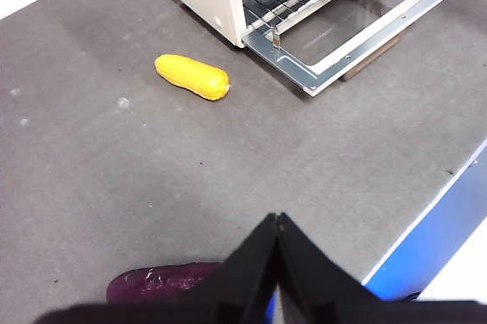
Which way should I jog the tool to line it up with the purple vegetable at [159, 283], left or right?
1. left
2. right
1.

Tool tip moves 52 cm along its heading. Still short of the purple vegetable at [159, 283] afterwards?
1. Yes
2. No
2.

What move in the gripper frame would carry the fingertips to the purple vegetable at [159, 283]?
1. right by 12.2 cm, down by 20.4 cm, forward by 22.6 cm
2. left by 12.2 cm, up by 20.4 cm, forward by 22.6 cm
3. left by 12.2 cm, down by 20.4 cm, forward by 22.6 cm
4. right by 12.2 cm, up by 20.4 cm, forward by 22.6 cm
3.

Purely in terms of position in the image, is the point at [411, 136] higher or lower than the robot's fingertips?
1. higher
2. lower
1.

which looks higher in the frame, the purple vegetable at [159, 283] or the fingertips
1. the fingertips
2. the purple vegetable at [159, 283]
1.

